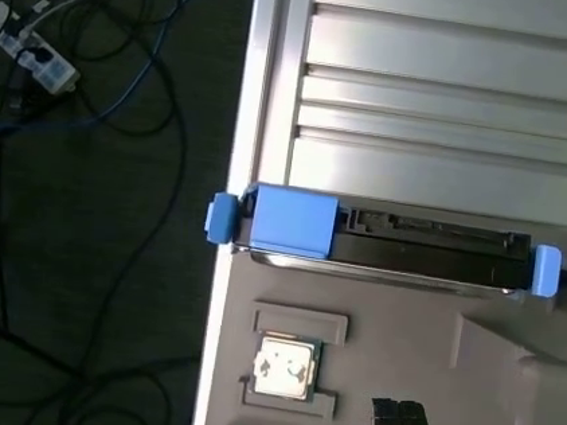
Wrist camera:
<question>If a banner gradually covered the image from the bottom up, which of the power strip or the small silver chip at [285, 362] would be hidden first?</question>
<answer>the small silver chip</answer>
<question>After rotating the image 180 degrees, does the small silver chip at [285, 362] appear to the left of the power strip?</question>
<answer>yes</answer>
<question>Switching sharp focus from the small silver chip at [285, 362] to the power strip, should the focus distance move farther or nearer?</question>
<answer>farther</answer>
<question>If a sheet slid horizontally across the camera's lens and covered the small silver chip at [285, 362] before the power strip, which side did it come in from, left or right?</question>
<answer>right</answer>
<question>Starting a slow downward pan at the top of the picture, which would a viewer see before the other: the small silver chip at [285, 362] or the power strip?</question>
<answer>the power strip</answer>
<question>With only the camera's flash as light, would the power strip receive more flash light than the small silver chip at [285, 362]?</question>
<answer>no</answer>
